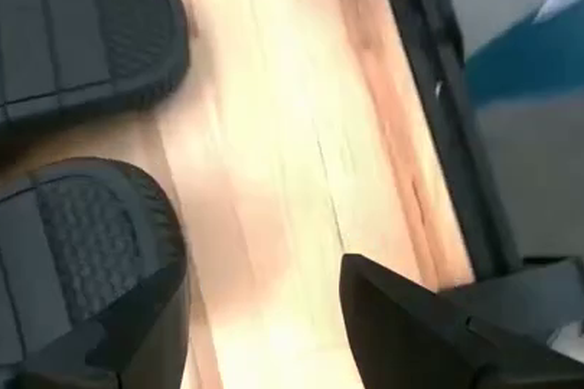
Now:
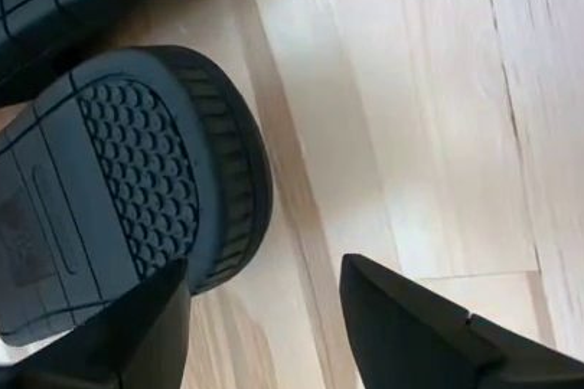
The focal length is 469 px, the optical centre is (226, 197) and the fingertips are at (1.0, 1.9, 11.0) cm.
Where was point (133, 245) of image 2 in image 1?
[74, 311]
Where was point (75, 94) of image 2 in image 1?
[34, 188]
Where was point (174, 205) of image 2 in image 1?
[121, 276]
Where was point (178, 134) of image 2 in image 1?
[129, 222]
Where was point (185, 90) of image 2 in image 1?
[137, 190]
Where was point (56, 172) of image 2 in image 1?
out of view
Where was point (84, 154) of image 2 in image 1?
[34, 237]
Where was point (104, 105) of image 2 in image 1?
[63, 198]
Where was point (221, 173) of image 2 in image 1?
[162, 252]
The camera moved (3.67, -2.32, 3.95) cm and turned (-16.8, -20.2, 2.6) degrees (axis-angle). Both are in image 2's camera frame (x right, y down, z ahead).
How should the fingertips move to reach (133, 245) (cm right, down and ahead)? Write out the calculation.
In image 1: (74, 311)
Lens distortion: small
Without the rotation = (74, 311) rotated by (16.8, 20.2, -2.6) degrees = (249, 171)
Shift in x = 249 - 133 = 116 px
Pixels from centre = 249 - 226 = 23 px
Depth = (focal length * move right - pixels from centre * move ahead) / shift = (469 * 3.67 - 23 * 3.95) / 116 = (1721.23 - 90.85) / 116 = 1630.38 / 116 = 14.1 cm
Right of the camera = (x - centre x) * depth / focal length = (133 - 226) * 14.1 / 469 = -2.8 cm
Down from the camera = (y - centre y) * depth / focal length = (245 - 197) * 14.1 / 469 = 1.4 cm
From the fingertips = (right, down, depth) - fingertips = (-2.8, 1.4, 14.1) - (1.0, 1.9, 11.0) = (-3.8, -0.5, 3.1) cm
If I closed now, would that point be between the fingertips? no
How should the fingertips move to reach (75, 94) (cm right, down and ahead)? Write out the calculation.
In image 1: (34, 188)
Lens distortion: small
Without the rotation = (34, 188) rotated by (16.8, 20.2, -2.6) degrees = (202, 55)
Shift in x = 202 - 75 = 127 px
Pixels from centre = 202 - 226 = -24 px
Depth = (focal length * move right - pixels from centre * move ahead) / shift = (469 * 3.67 - (-24) * 3.95) / 127 = (1721.23 - (-94.8)) / 127 = 1816.03 / 127 = 14.3 cm
Right of the camera = (x - centre x) * depth / focal length = (75 - 226) * 14.3 / 469 = -4.6 cm
Down from the camera = (y - centre y) * depth / focal length = (94 - 197) * 14.3 / 469 = -3.1 cm
From the fingertips = (right, down, depth) - fingertips = (-4.6, -3.1, 14.3) - (1.0, 1.9, 11.0) = (-5.6, -5.0, 3.3) cm
If I closed now, would that point be between the fingertips? no
